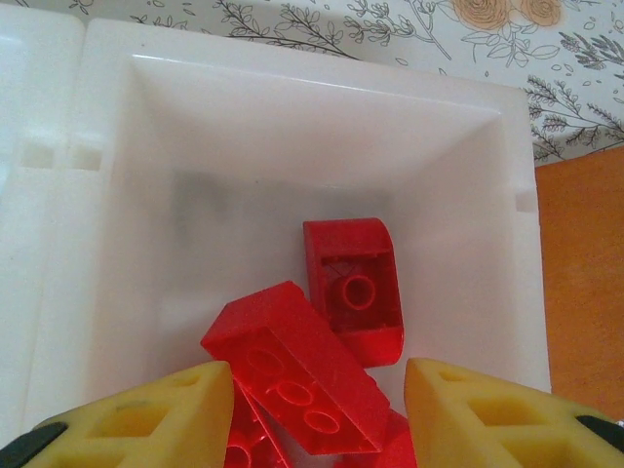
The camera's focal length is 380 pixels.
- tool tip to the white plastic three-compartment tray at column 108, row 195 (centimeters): 6.5
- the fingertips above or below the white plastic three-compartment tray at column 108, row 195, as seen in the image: below
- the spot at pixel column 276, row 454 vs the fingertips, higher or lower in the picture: lower
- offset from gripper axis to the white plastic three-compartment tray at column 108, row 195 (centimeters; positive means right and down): [-4.7, -4.4]
